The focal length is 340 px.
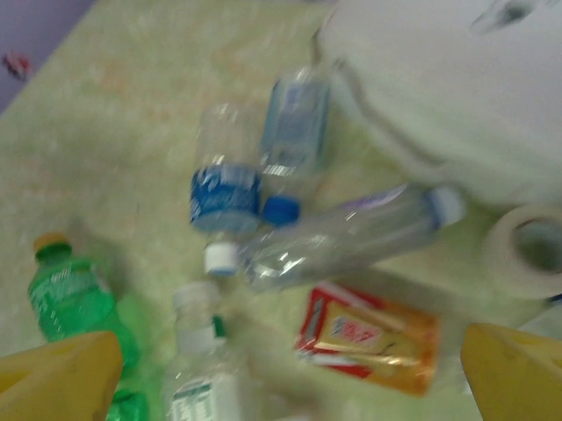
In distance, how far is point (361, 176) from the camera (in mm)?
339

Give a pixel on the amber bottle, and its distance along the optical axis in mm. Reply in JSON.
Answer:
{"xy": [369, 338], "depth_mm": 226}

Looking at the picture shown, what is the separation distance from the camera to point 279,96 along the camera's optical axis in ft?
1.07

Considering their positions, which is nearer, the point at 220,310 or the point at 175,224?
the point at 220,310

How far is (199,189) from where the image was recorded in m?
0.30

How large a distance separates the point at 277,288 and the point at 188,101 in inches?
10.88

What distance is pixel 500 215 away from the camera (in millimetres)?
296

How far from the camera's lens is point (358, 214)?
26.7cm

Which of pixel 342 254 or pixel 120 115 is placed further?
pixel 120 115

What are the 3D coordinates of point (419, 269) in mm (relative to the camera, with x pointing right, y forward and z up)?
(117, 292, -50)

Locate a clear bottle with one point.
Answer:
(342, 232)

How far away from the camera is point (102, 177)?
40.7 centimetres

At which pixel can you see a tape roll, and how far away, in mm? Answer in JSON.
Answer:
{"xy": [527, 250], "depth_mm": 277}

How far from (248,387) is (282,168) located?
0.602 ft

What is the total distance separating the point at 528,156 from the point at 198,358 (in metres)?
0.27

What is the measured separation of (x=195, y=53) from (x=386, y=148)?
1.003 ft

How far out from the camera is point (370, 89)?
29.0 centimetres

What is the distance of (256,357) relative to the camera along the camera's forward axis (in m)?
0.29

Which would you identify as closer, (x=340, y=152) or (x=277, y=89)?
(x=277, y=89)

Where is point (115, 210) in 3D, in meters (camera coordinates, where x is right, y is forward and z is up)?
(-0.189, 0.383, 0.000)
